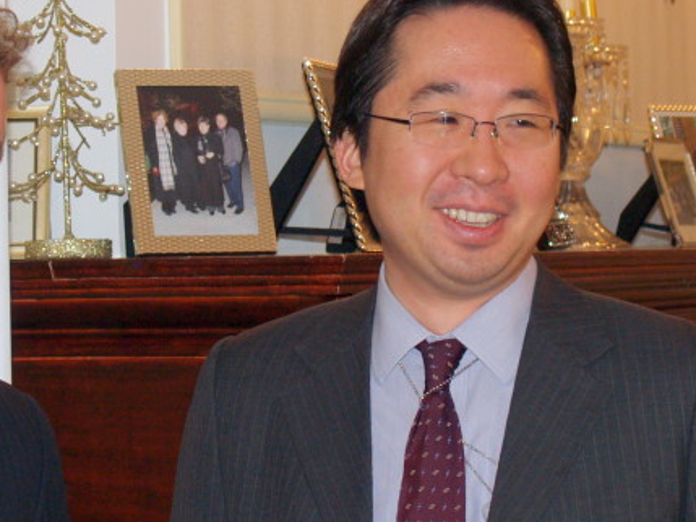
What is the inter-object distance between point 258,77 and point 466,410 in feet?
6.07

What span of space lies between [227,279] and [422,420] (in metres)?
0.62

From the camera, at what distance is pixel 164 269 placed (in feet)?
8.51

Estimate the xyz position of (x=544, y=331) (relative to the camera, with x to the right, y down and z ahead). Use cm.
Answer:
(24, 9, 203)

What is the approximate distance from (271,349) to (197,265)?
1.47ft

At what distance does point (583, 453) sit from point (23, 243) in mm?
1454

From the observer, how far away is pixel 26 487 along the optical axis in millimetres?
2018

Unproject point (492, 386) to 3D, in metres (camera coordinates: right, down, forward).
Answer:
(0.17, 0.15, 2.03)

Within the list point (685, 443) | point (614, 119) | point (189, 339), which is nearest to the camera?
point (685, 443)

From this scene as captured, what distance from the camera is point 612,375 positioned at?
1977 mm

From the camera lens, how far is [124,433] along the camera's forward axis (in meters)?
2.66

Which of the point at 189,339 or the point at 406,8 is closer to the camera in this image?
the point at 406,8

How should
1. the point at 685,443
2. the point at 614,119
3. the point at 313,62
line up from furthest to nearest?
the point at 614,119, the point at 313,62, the point at 685,443

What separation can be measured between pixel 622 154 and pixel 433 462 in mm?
3417

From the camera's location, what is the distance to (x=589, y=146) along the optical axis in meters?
3.72

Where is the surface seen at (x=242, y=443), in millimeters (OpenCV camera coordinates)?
(-131, 227, 2090)

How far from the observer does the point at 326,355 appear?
6.94 feet

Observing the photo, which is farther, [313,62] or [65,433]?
[313,62]

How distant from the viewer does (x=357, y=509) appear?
1.96 meters

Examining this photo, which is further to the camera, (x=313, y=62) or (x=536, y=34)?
(x=313, y=62)

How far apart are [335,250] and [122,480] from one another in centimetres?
84

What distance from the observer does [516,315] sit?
2.07 meters

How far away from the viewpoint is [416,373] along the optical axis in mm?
2057
